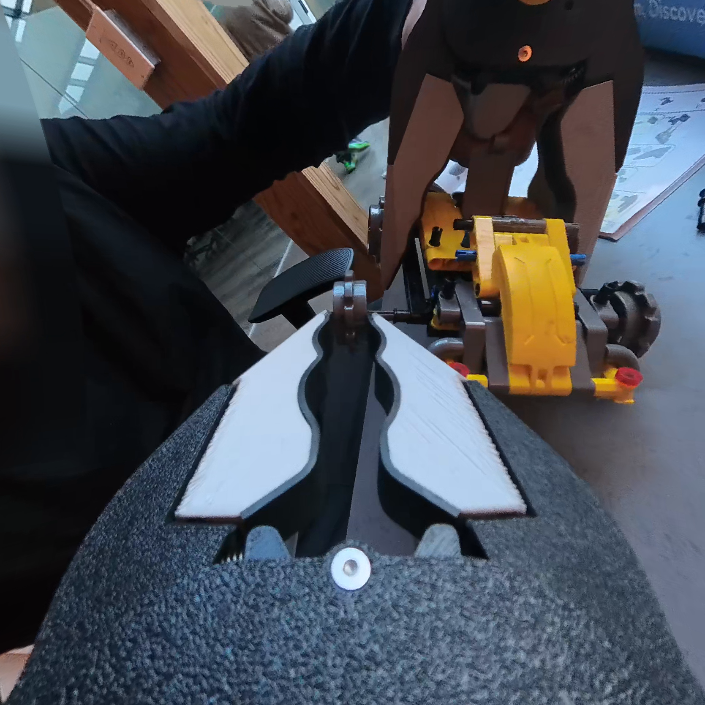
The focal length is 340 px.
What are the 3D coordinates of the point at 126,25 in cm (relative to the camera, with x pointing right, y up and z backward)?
(-46.0, 66.3, -69.2)

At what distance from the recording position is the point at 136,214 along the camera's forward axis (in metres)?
0.36

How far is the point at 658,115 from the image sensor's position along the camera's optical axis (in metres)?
0.24

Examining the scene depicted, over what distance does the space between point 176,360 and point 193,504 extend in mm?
313

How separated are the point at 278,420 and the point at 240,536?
27 millimetres

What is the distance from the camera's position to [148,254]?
0.35m

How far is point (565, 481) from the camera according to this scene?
0.07m

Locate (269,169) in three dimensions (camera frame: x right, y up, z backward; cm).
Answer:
(-9.0, 19.6, -36.7)

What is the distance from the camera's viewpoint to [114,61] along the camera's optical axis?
0.71 meters

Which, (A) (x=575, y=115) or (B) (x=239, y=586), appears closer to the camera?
(B) (x=239, y=586)

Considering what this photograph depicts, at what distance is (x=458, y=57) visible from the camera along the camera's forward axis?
0.15 meters

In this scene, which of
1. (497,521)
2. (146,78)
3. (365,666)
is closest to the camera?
(365,666)

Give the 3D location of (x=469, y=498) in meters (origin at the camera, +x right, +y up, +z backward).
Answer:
(0.023, -0.028, -0.066)

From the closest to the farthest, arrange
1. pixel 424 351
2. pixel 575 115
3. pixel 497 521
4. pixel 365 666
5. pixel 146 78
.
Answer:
pixel 365 666 < pixel 497 521 < pixel 424 351 < pixel 575 115 < pixel 146 78

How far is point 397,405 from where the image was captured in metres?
0.09

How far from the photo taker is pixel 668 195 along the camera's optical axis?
201 millimetres

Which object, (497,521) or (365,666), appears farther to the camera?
(497,521)

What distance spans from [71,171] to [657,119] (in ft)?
1.62

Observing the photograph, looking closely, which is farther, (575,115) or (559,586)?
(575,115)

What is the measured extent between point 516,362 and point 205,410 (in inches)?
4.18

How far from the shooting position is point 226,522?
6.2cm

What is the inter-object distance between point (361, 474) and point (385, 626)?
19.3 centimetres

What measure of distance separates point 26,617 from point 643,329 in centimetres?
43.0
